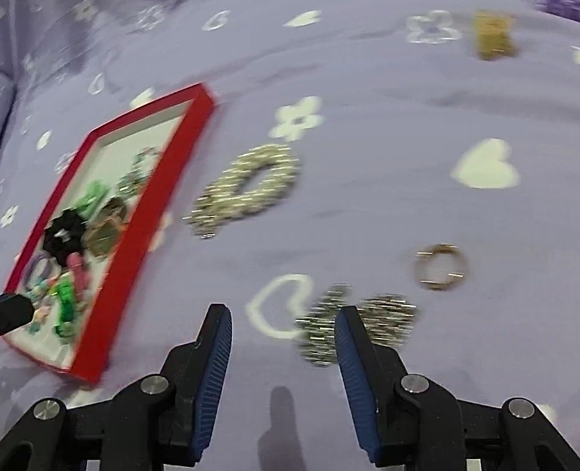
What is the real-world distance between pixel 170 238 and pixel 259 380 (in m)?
0.139

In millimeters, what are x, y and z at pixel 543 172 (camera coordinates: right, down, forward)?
(142, -33, 168)

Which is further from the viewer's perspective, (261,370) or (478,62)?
(478,62)

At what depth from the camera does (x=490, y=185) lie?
18.2 centimetres

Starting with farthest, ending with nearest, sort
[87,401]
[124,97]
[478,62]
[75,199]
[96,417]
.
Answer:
[124,97]
[75,199]
[478,62]
[87,401]
[96,417]

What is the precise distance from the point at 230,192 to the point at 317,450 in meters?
0.182

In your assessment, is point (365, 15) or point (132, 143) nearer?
point (365, 15)

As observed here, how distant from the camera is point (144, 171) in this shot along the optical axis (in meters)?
0.327

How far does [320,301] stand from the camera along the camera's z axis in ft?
0.623

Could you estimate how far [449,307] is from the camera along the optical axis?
6.28 inches

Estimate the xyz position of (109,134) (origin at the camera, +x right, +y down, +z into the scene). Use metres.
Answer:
(-0.234, -0.130, 0.425)

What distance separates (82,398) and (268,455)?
0.456 feet

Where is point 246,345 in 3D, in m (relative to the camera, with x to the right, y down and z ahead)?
(-0.023, 0.059, 0.191)

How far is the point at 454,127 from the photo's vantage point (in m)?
0.210

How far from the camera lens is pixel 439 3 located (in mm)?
277

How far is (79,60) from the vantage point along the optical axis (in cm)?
52.7

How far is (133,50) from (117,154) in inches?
8.01

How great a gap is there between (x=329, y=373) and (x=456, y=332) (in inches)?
2.42

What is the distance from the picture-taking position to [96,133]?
0.430 m

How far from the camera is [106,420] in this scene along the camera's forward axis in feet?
0.223

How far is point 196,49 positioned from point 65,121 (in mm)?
281

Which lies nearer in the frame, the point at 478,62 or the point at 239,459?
the point at 239,459

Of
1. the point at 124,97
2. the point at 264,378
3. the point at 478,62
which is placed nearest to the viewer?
the point at 264,378
